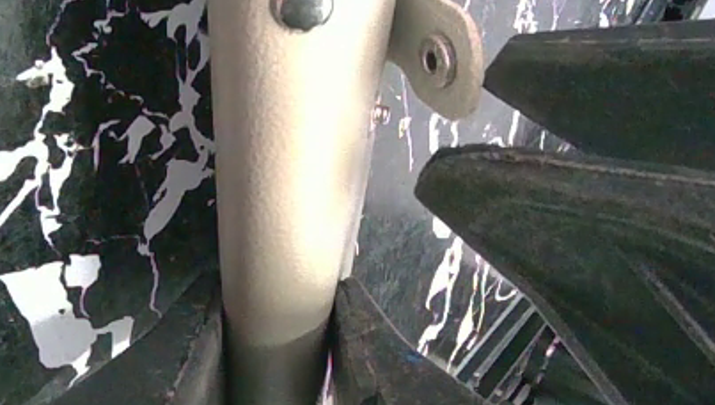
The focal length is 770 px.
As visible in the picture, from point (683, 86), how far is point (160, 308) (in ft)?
0.35

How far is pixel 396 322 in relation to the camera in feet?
0.88

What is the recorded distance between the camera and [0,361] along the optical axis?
123mm

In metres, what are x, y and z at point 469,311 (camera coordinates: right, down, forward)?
(0.047, 0.047, 0.334)

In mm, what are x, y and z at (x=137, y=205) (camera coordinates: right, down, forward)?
(-40, 0, 137)

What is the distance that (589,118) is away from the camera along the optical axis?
0.15 meters

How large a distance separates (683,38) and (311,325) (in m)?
0.08

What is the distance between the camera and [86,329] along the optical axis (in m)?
0.14

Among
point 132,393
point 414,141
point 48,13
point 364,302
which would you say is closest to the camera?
point 132,393

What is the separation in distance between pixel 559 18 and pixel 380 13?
213 mm

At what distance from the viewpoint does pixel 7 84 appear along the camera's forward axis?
10.4 cm

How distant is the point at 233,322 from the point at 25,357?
1.57 inches

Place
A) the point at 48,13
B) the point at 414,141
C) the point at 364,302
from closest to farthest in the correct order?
the point at 48,13 → the point at 364,302 → the point at 414,141

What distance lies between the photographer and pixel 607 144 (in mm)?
155

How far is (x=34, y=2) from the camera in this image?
0.339 ft

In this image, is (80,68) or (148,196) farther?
(148,196)

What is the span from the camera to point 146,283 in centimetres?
14.7

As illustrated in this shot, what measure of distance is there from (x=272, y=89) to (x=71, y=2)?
39 mm

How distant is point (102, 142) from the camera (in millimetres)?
123

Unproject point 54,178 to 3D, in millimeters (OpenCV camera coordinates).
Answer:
(-48, -4, 118)

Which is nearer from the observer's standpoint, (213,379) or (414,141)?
(213,379)

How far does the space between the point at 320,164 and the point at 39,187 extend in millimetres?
48

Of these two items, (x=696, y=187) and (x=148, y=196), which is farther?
(x=148, y=196)
